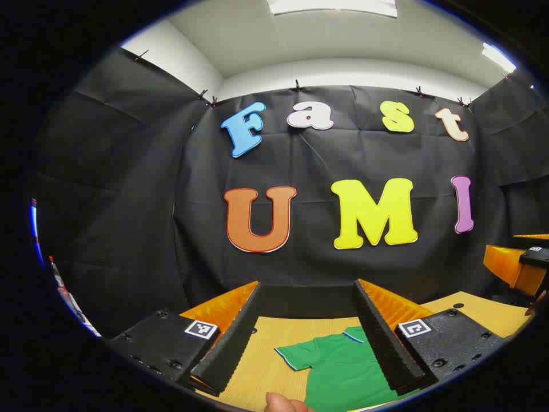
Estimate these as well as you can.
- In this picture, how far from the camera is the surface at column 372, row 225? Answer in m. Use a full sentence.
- From where the picture was taken, the surface at column 372, row 225 is about 0.623 meters away.
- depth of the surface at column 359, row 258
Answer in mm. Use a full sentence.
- The surface at column 359, row 258 lies at roughly 599 millimeters from the camera.
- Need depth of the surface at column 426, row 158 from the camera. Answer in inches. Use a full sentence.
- The camera sees the surface at column 426, row 158 at a depth of 25.2 inches.
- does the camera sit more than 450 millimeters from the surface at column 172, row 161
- Yes.
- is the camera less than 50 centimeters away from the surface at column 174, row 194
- No.
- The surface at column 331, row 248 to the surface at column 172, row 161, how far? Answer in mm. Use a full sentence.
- The distance from the surface at column 331, row 248 to the surface at column 172, row 161 is 928 millimeters.
